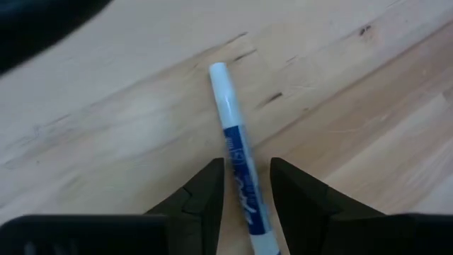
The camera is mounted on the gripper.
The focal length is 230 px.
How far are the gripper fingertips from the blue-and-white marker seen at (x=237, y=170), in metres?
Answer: 0.016
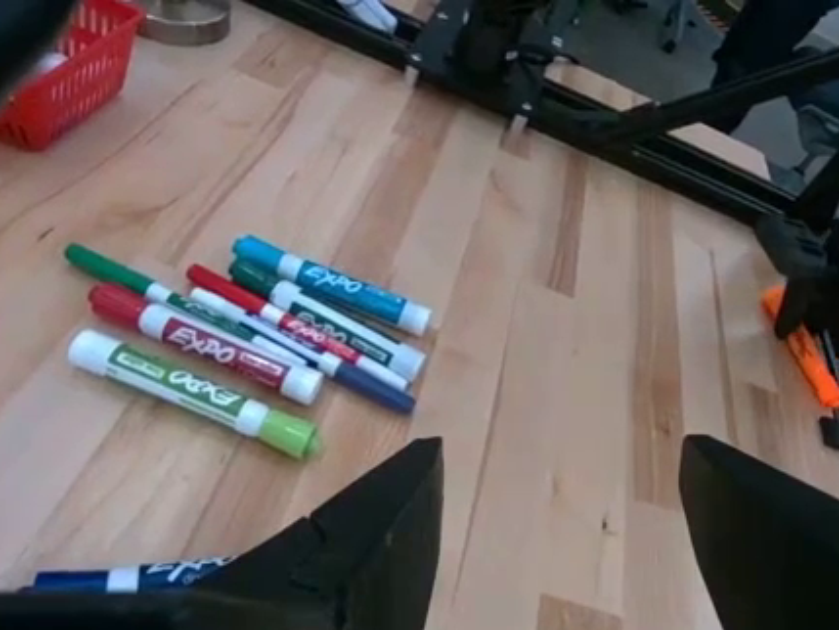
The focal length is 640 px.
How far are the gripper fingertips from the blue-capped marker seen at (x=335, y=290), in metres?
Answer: 0.293
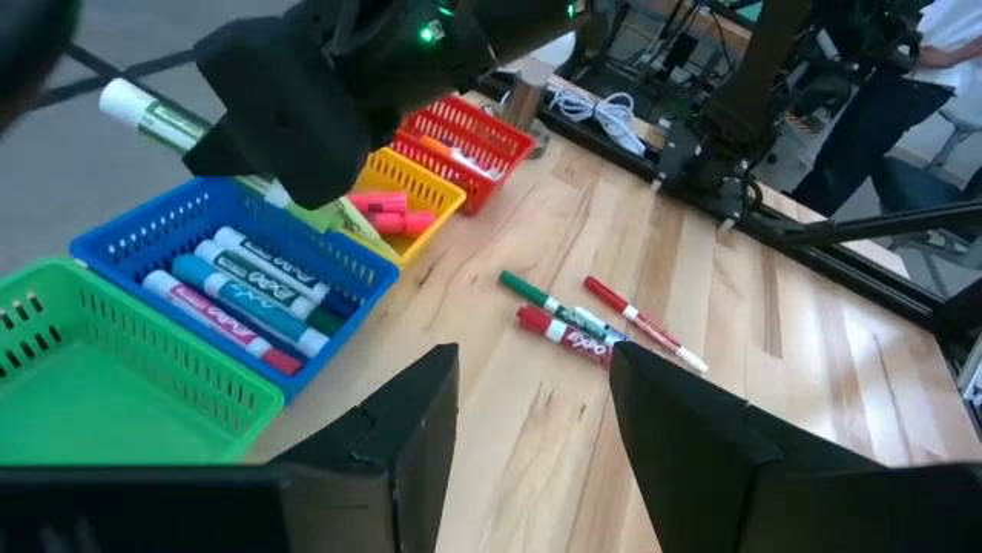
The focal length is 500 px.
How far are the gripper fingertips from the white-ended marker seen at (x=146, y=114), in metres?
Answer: 0.234
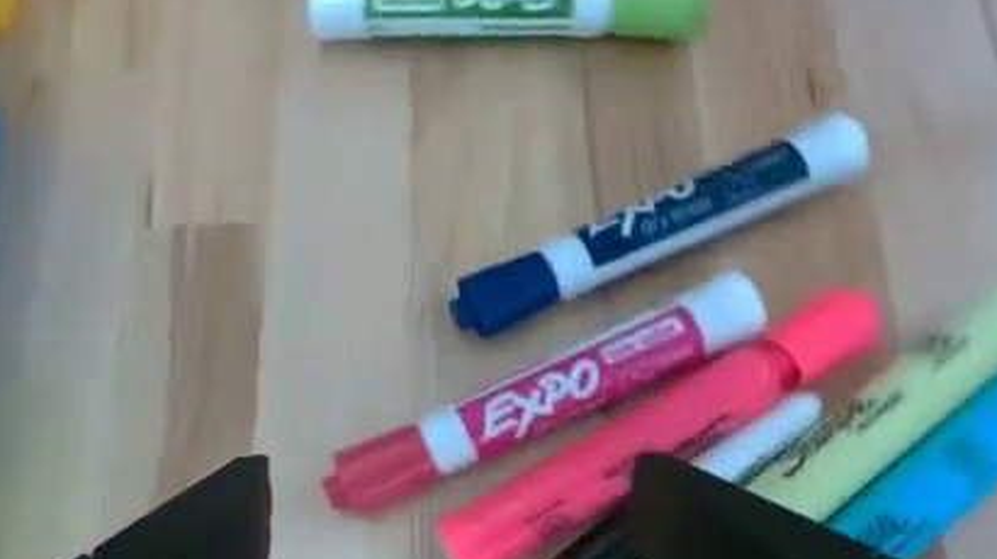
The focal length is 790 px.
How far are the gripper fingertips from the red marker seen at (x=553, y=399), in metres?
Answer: 0.093
